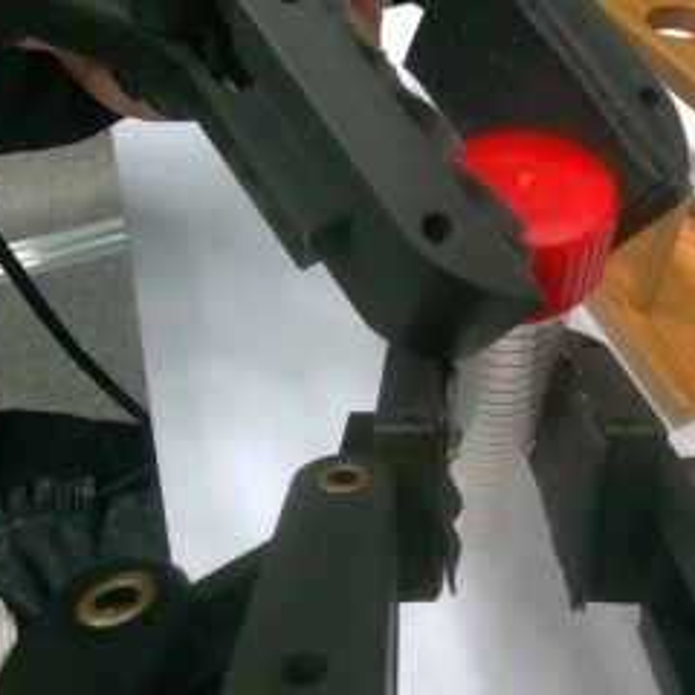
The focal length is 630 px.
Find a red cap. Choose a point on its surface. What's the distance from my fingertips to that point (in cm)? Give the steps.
Where the fingertips would meet: pixel (480, 383), depth ≈ 11.2 cm
Red cap: pixel (551, 180), depth ≈ 5.7 cm
Ahead = object depth - fingertip depth = 5.7 - 11.2 = -5.5 cm
Right of the fingertips ≈ 0.2 cm
Down from the fingertips ≈ -2.1 cm
Total distance = √(ahead² + right² + down²) = √((-5.5)² + 0.2² + (-2.1)²) = 5.9 cm
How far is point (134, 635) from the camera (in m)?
0.05
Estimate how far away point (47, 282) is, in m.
1.16
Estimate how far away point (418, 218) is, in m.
0.06
